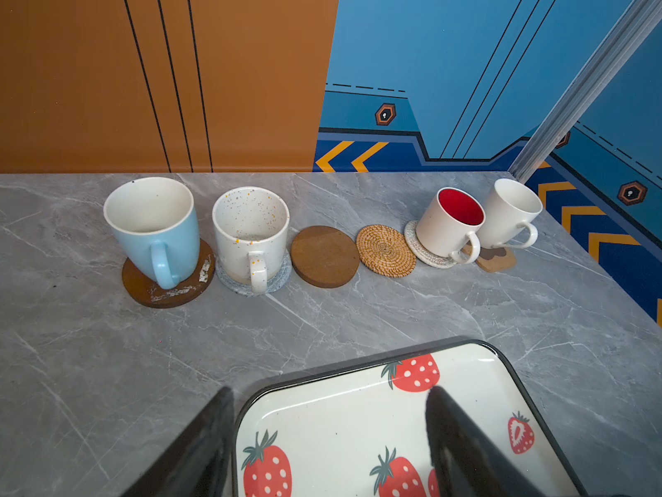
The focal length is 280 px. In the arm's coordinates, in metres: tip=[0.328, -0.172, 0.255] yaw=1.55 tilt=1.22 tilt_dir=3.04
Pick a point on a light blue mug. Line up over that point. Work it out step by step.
Light blue mug: pixel (149, 208)
Spot straight below the gripper: (276, 481)
Gap right in the image ≈ -0.180 m
Gap up in the image ≈ 0.225 m
Image right, in the arm's axes = (cos(yaw), sin(yaw)) = (cos(1.55), sin(1.55)) = (0.021, 1.000)
Image up, in the arm's axes = (-sin(yaw), cos(yaw)) = (-1.000, 0.021)
Move = gap right · image right + gap up · image up = -0.180 · (0.021, 1.000) + 0.225 · (-1.000, 0.021) = (-0.229, -0.175) m
Target = tip + move = (0.328, -0.172) + (-0.229, -0.175) = (0.099, -0.347) m
Length of the move = √((-0.229)² + (-0.175)²) = 0.288 m
Lined up before the move (within 0.02 m)? 0.288 ≥ 0.02, so no
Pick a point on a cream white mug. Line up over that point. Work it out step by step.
Cream white mug: pixel (248, 213)
Spot straight below the gripper: (276, 481)
Gap right in the image ≈ -0.073 m
Gap up in the image ≈ 0.261 m
Image right, in the arm's axes = (cos(yaw), sin(yaw)) = (cos(1.55), sin(1.55)) = (0.021, 1.000)
Image up, in the arm's axes = (-sin(yaw), cos(yaw)) = (-1.000, 0.021)
Move = gap right · image right + gap up · image up = -0.073 · (0.021, 1.000) + 0.261 · (-1.000, 0.021) = (-0.263, -0.068) m
Target = tip + move = (0.328, -0.172) + (-0.263, -0.068) = (0.065, -0.240) m
Length of the move = √((-0.263)² + (-0.068)²) = 0.272 m
Lined up before the move (within 0.02 m)? 0.272 ≥ 0.02, so no
